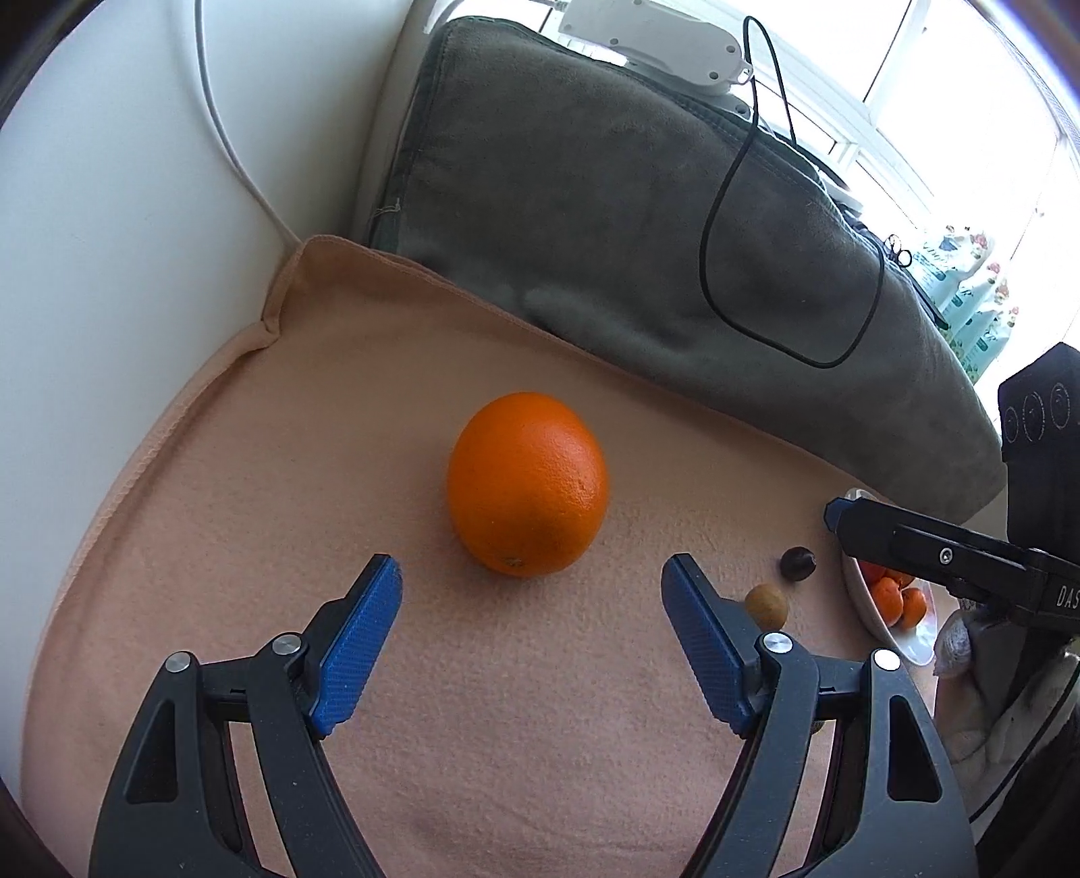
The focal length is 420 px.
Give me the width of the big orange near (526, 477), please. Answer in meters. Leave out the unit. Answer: 0.059
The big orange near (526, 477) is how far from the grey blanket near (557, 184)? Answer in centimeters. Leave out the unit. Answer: 18.3
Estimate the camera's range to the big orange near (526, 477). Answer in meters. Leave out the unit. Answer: 0.138
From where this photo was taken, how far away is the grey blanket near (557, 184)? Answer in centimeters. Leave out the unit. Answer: 21.2
